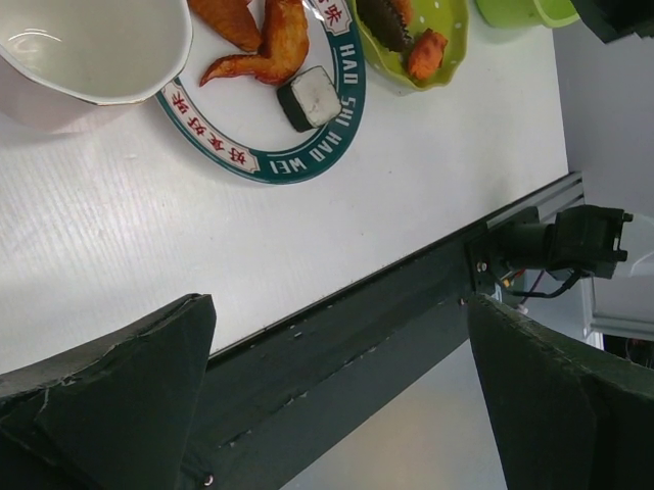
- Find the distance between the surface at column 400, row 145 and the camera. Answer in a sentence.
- The depth of the surface at column 400, row 145 is 46.4 centimeters.
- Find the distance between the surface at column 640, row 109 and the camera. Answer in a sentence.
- The depth of the surface at column 640, row 109 is 69.3 centimeters.
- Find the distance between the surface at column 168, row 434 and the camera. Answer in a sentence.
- The depth of the surface at column 168, row 434 is 11.3 centimeters.
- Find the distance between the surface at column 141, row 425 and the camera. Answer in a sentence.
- The depth of the surface at column 141, row 425 is 9.9 centimeters.
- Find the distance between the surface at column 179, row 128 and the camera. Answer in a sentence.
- The depth of the surface at column 179, row 128 is 29.0 centimeters.
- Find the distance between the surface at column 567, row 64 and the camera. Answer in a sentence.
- The depth of the surface at column 567, row 64 is 74.1 centimeters.
